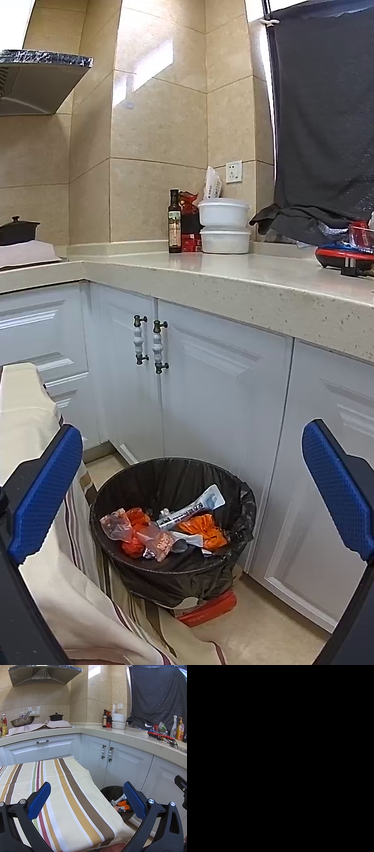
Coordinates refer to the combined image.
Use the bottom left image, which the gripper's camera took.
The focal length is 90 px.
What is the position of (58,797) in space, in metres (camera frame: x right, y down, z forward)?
(-0.117, 0.135, 0.265)

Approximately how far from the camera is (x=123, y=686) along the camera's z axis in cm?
87.9

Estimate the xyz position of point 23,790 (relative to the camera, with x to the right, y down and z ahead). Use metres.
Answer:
(-0.279, 0.128, 0.255)

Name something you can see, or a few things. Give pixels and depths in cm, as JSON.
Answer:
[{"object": "bin", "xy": [110, 790], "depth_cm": 60.2}, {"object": "striped tablecloth", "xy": [58, 787], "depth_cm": 31.2}]

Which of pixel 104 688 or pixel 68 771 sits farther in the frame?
pixel 104 688

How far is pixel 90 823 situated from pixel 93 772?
28.12 inches

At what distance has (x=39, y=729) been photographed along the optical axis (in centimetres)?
66.5

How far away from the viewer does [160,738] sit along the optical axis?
0.53m

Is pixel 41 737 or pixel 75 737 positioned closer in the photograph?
pixel 41 737

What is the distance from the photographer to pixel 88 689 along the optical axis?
834 mm

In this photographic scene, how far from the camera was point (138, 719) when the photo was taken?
0.90 metres

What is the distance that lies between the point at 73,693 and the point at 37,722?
0.70 m

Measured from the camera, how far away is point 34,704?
2.875 feet

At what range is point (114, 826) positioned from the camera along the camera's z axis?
181 millimetres

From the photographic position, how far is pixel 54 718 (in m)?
0.91

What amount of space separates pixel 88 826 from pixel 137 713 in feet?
4.04

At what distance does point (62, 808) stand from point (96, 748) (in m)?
0.63

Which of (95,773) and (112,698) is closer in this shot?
(95,773)
